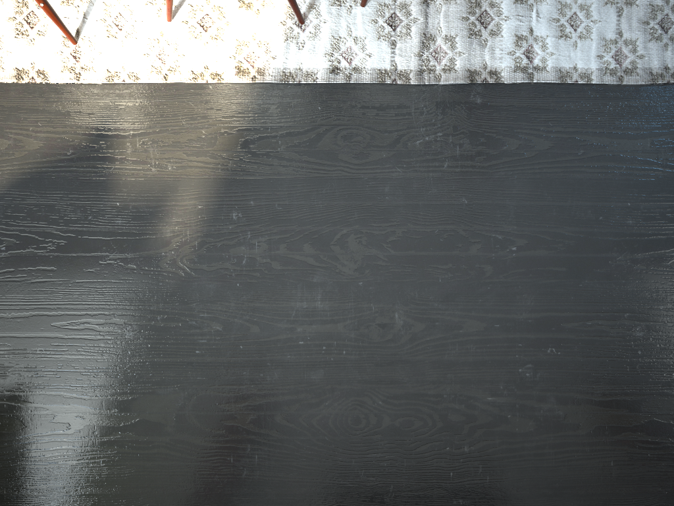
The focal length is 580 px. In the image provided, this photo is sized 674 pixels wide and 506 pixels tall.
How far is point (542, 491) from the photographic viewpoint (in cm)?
171

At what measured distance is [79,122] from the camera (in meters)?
1.71

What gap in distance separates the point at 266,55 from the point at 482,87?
64 centimetres

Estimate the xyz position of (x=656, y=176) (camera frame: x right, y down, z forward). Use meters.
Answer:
(0.94, -0.23, 1.71)

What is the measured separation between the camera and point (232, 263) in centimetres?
171

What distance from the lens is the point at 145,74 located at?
171 cm

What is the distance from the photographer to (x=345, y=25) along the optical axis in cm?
171

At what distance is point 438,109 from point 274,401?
3.23 feet

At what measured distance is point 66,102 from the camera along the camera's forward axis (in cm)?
171

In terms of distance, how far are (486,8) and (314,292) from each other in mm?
971

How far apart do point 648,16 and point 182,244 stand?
1515 millimetres

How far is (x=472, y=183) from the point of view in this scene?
5.62 feet

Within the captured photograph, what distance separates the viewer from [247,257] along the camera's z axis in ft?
5.62

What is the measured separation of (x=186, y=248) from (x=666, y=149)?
1438 mm

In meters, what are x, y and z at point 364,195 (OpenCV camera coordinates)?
(0.08, -0.17, 1.71)

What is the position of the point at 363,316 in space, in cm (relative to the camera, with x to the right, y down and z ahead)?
(8, 19, 171)

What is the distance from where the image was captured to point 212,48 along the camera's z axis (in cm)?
171

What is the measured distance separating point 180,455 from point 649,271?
58.2 inches
